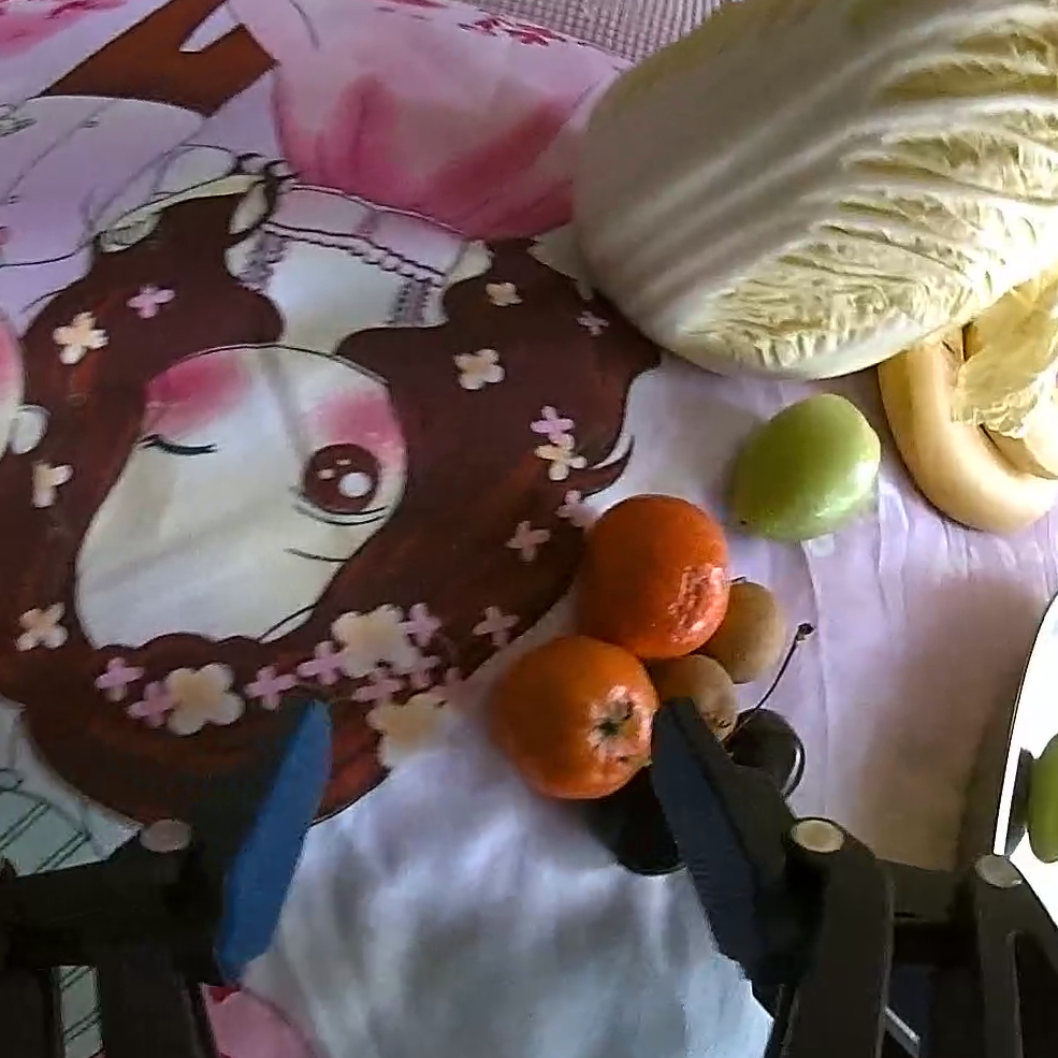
### gripper aperture needed for the tangerine at 651,579, in m?
~0.036m

### Need depth of the green fruit at 807,467 from the camera. In m, please.
~0.168m

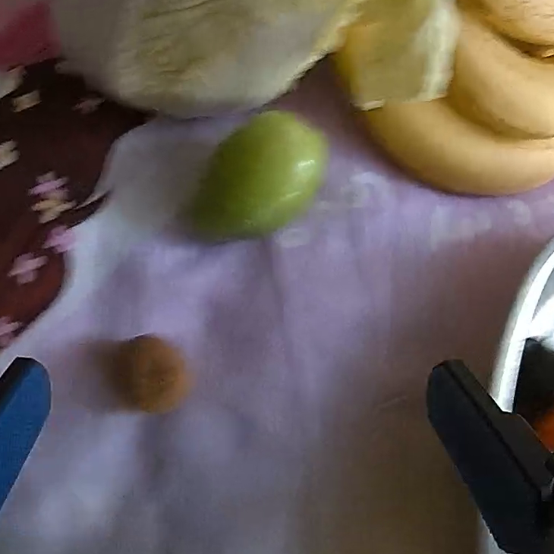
### gripper aperture needed for the green fruit at 265,174, in m?
~0.038m

### Need depth of the small brown round fruit at 151,369 from the camera. In m, please.
~0.134m

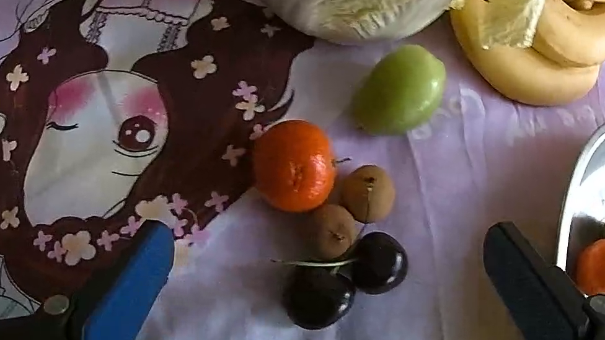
### Need depth of the tangerine at 291,156 from the camera. In m, please.
~0.151m

